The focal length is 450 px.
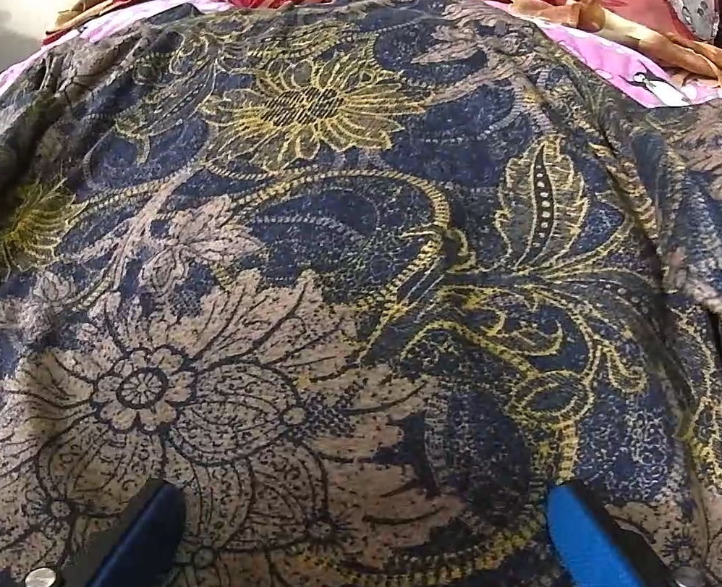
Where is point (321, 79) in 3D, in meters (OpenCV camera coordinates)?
(-0.019, -0.106, 0.201)

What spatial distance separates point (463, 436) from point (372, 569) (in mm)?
41

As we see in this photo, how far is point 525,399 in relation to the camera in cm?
11.4

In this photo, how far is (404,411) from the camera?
0.11 meters

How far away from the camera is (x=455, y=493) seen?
3.87 inches

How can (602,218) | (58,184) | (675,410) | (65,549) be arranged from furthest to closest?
1. (58,184)
2. (602,218)
3. (675,410)
4. (65,549)

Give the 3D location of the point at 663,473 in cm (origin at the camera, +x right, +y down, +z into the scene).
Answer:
(8.5, 4.7, 9.6)

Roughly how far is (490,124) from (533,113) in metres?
0.02

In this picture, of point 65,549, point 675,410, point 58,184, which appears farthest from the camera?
point 58,184

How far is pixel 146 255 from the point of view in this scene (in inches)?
5.98

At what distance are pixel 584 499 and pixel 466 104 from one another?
0.538ft

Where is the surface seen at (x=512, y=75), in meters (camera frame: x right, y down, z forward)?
(0.069, -0.104, 0.183)

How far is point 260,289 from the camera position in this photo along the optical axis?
14.0 centimetres

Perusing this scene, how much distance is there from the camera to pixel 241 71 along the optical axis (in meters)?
0.21

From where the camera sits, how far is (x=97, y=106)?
21.1 centimetres

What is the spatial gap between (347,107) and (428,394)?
137 mm

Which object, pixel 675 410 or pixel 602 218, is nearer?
pixel 675 410

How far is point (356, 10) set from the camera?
22.8 centimetres

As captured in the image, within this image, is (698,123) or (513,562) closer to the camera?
(513,562)

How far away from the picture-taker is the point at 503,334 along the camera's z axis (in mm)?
128

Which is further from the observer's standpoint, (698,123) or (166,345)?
(698,123)

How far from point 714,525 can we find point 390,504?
0.10 metres
